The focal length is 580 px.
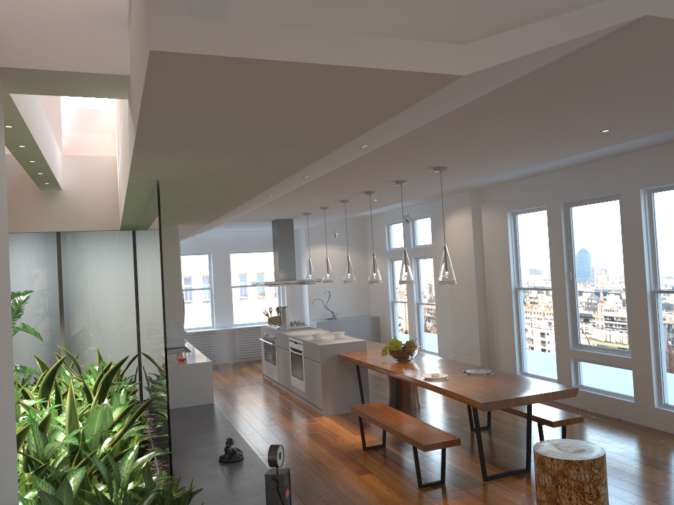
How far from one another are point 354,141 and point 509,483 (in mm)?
3197

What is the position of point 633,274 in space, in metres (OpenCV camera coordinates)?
(2.96, 0.22, 5.82)

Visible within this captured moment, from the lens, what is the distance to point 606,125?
3.64 m

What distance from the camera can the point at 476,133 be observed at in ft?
12.0

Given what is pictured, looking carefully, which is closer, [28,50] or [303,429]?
[28,50]

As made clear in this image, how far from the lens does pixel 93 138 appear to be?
21.4ft

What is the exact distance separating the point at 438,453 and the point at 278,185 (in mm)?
2951

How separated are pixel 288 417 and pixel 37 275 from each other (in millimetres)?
3174

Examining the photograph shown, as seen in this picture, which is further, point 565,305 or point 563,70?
point 565,305

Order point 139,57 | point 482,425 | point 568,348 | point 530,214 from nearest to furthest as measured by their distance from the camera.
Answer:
point 139,57, point 482,425, point 568,348, point 530,214

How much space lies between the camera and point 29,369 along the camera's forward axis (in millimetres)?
5224

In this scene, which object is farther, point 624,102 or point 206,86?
point 624,102

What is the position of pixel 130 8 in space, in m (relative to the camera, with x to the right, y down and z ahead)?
(-0.76, -0.90, 2.16)

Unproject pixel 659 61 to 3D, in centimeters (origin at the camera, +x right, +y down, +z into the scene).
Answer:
(137, -81, 247)

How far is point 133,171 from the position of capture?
2.95 metres

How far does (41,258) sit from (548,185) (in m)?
5.75

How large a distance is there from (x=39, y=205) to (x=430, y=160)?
4.19 metres

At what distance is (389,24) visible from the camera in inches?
69.7

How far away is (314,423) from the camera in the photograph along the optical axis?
21.4 feet

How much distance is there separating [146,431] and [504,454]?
321 centimetres

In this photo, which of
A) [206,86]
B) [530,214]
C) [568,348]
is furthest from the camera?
[530,214]

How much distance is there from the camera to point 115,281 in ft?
21.2

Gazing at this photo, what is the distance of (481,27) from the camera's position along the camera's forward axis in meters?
1.89
